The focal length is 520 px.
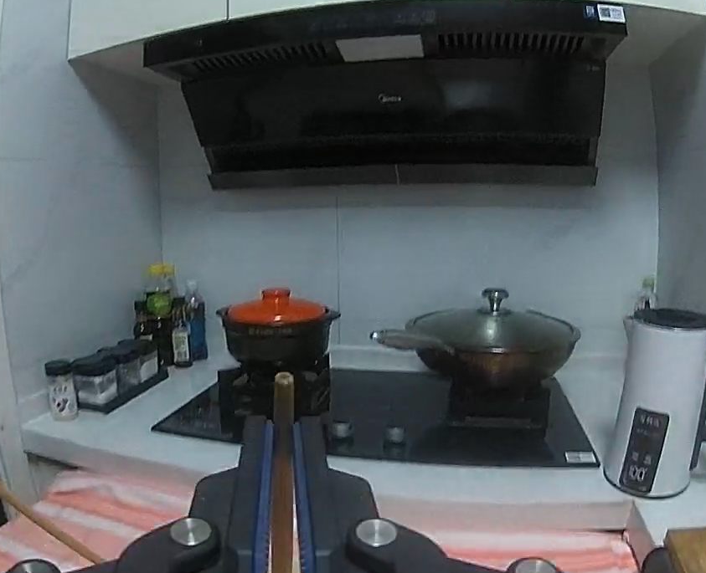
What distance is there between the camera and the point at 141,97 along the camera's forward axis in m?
1.178

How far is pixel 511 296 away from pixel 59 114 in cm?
107.8

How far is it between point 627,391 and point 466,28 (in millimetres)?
608

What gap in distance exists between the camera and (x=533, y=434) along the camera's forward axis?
0.822 metres

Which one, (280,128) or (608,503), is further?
(280,128)

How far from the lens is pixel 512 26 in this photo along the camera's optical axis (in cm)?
74.5

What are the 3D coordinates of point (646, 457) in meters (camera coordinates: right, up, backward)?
(0.406, -0.226, -0.590)

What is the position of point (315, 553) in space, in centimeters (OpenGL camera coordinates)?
(-0.5, -4.4, -7.7)

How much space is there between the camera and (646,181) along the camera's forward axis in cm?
106.8

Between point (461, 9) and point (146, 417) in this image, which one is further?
point (146, 417)

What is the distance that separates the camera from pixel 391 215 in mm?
1205

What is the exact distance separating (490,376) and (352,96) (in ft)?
1.977

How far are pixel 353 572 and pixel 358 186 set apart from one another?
3.840 feet

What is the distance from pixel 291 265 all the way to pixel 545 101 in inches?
28.09

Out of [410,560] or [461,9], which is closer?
[410,560]

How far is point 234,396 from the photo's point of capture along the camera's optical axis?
0.955 metres

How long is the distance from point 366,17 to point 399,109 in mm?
241

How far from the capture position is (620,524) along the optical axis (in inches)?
23.50

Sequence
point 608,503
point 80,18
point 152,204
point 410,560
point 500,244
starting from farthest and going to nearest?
point 152,204 → point 500,244 → point 80,18 → point 608,503 → point 410,560

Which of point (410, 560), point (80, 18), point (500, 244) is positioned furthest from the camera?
point (500, 244)

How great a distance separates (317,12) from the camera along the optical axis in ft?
2.629

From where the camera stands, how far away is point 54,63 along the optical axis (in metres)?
0.856

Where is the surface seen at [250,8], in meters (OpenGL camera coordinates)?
(-0.167, 0.497, -0.810)
